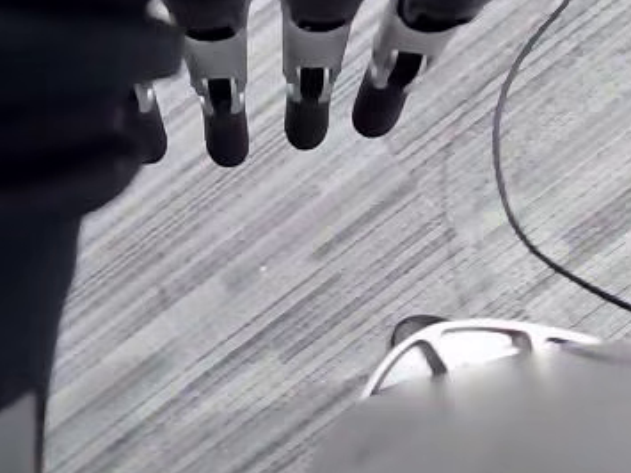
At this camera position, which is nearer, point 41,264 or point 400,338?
point 41,264

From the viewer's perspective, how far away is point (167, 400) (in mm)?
656

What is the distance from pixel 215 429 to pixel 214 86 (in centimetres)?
57.8

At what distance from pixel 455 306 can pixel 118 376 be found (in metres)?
0.43

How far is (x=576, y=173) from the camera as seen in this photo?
2.259 ft

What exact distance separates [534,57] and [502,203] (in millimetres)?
188

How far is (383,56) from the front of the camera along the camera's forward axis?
0.14 metres

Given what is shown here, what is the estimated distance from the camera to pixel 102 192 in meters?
0.07

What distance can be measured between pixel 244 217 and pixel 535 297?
362 millimetres

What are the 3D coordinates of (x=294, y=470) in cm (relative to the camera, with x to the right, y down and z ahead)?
(-2.6, 27.6, 63.2)

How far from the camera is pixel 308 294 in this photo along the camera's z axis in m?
0.68

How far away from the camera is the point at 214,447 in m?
0.64

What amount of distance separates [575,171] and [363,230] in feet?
0.83

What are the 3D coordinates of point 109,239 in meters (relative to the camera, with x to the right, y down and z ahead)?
(-0.279, 0.004, 0.698)

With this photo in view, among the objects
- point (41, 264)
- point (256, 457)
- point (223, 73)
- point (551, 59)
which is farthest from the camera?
point (551, 59)

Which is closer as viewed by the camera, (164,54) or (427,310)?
(164,54)

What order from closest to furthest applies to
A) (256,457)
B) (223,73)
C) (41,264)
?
(41,264)
(223,73)
(256,457)

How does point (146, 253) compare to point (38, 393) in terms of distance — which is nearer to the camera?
point (38, 393)

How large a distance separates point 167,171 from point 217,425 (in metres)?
0.34

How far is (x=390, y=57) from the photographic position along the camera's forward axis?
0.460ft

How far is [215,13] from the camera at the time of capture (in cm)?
11.3

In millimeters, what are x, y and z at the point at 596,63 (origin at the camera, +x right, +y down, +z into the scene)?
(332, -207, 704)

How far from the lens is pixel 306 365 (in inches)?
26.00
